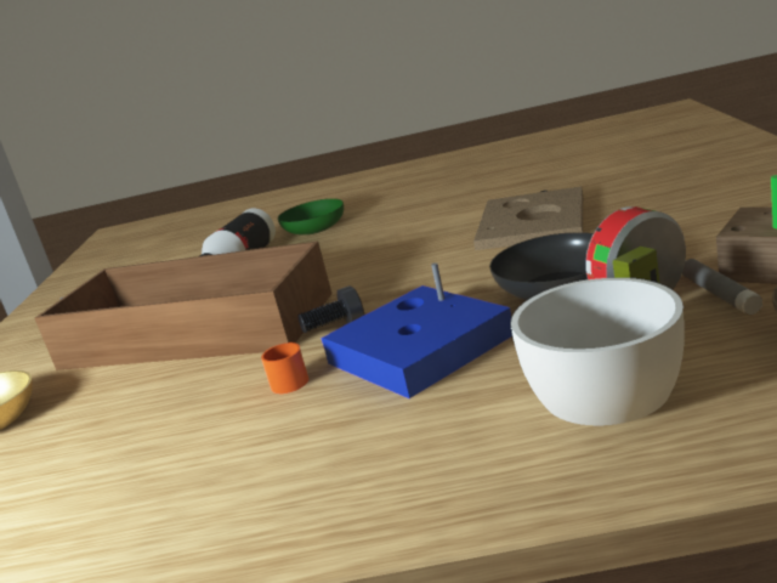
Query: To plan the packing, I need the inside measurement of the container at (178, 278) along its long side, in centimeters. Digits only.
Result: 26
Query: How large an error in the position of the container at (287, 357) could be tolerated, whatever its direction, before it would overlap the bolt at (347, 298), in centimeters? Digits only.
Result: 6
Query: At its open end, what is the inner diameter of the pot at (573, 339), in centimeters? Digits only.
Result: 11
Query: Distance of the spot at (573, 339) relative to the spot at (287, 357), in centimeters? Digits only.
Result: 24
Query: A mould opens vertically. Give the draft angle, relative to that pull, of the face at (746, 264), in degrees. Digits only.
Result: 0
